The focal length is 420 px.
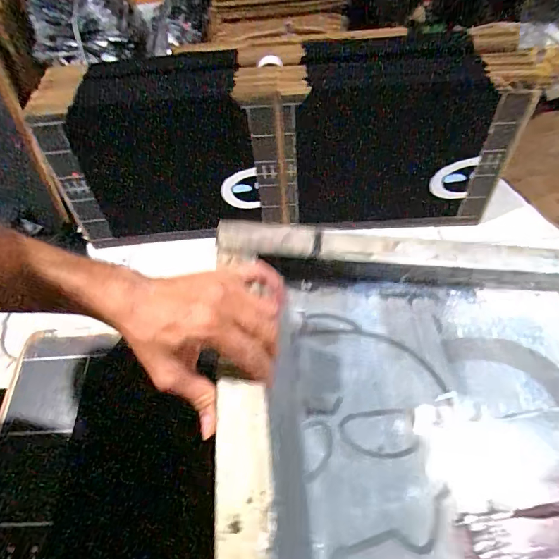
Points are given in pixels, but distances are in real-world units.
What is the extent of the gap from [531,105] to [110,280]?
1384 millimetres

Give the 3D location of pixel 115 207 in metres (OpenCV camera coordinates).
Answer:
(-0.584, -0.256, 1.454)

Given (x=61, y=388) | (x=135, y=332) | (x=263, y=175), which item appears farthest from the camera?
(x=263, y=175)

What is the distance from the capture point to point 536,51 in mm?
1627

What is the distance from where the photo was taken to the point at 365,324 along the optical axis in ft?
1.465

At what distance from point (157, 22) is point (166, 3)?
0.066 m

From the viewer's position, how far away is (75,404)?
55.9 cm

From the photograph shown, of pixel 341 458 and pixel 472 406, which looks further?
pixel 472 406

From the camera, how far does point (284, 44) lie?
129.2cm

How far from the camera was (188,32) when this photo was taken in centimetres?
137.8

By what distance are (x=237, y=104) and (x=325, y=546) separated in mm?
1267

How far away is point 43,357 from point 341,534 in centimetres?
46.3

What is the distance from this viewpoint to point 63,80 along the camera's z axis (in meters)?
1.363

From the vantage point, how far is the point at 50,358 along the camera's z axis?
22.91 inches

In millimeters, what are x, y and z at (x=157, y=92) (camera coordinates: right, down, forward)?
(-429, -657, 1427)

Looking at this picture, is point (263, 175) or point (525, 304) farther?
point (263, 175)

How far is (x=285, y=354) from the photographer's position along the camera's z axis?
41.2 cm

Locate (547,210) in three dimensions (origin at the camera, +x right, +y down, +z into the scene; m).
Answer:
(1.040, -0.271, 1.667)

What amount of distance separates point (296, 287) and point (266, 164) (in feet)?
3.360

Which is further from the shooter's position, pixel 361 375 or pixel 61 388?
pixel 61 388

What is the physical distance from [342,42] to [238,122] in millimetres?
396

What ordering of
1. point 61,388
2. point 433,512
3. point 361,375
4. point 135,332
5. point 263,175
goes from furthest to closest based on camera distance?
point 263,175
point 61,388
point 361,375
point 433,512
point 135,332

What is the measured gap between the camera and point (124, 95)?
4.719 ft
